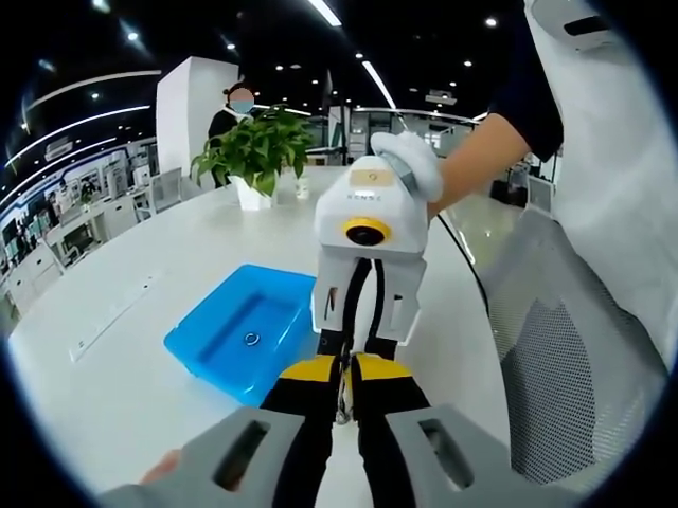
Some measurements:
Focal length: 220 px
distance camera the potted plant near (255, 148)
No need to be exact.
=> Approximately 52 cm.
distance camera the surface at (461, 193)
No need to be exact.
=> Approximately 22 cm.
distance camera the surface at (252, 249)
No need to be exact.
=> Approximately 46 cm.
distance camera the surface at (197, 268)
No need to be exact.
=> Approximately 38 cm.
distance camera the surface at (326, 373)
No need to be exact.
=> Approximately 9 cm.
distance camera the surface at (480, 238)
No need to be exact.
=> Approximately 247 cm.
